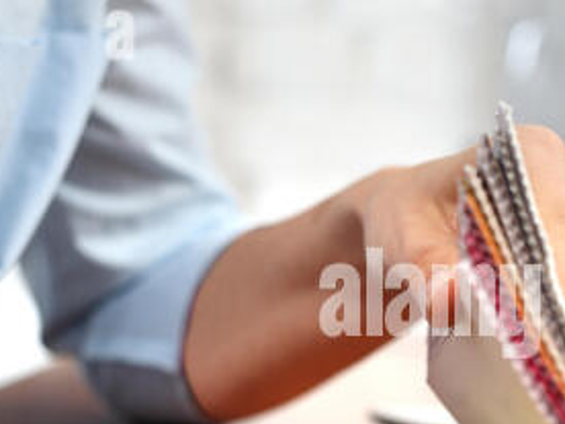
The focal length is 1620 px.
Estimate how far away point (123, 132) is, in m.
0.808
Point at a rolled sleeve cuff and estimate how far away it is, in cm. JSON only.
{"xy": [154, 334], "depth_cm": 78.7}
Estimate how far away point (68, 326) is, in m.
0.831
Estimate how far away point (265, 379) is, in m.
0.736
